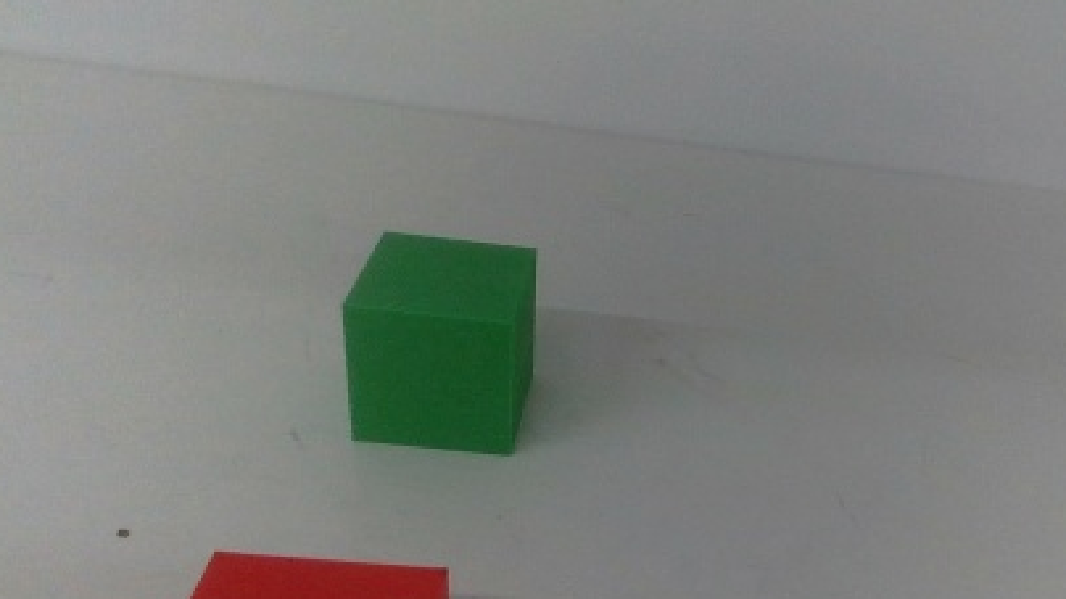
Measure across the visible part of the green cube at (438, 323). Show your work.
True span ≈ 6.6 cm
Edges: (427, 444), (447, 242)
Span in pixels = √((447 − 427)² + (444 − 242)²) = 203 px
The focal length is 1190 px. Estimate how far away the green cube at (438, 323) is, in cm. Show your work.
Distance = focal length × true span / span in pixels = 1190 × 6.6 / 203 = 38.7 cm
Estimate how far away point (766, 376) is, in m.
0.444
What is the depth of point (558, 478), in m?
0.376
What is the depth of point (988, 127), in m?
0.629
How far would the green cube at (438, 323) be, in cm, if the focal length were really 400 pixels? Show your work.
Distance = focal length × true span / span in pixels = 400 × 6.6 / 203 = 13.0 cm
